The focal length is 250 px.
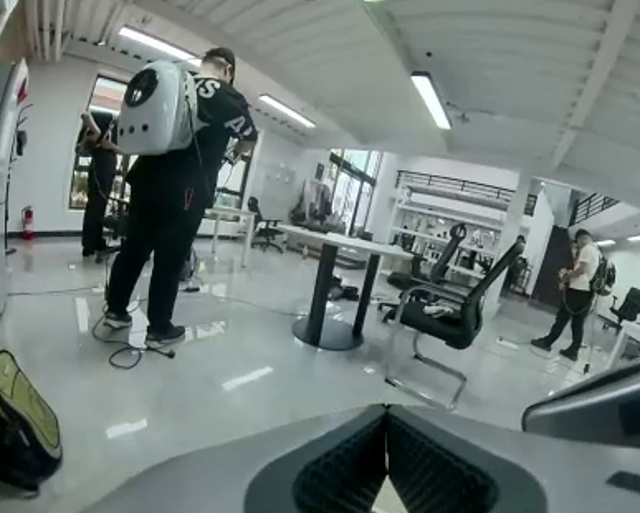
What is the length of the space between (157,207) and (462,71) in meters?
3.084

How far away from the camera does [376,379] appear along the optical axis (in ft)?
4.421

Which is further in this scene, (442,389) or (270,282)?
(270,282)

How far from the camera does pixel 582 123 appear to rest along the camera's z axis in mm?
1651

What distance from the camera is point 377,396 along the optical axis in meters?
1.195

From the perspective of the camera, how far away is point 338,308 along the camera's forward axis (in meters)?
2.509

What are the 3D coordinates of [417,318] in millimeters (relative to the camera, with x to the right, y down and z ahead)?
(533, 342, 1276)

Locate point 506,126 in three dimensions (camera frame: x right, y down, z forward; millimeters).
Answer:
(2514, -1967, 2758)

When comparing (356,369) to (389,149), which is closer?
(356,369)

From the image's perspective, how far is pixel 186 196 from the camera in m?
1.221

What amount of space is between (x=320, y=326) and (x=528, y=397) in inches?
63.05

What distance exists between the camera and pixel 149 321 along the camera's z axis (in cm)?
134.1

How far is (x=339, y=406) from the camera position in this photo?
1093 millimetres

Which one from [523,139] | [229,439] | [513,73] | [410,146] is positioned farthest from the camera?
[410,146]

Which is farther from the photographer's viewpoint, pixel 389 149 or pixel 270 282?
pixel 389 149

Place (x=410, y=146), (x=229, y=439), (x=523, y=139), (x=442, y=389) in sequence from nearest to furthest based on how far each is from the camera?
(x=229, y=439) → (x=442, y=389) → (x=523, y=139) → (x=410, y=146)

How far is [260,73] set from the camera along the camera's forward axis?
3241 mm

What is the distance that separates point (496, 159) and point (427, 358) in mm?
3856

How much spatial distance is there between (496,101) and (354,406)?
3.572 m

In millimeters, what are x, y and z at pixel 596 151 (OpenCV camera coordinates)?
(3676, -1674, 2075)

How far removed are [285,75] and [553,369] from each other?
5017 mm

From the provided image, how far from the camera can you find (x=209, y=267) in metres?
3.141

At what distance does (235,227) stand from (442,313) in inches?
200.35
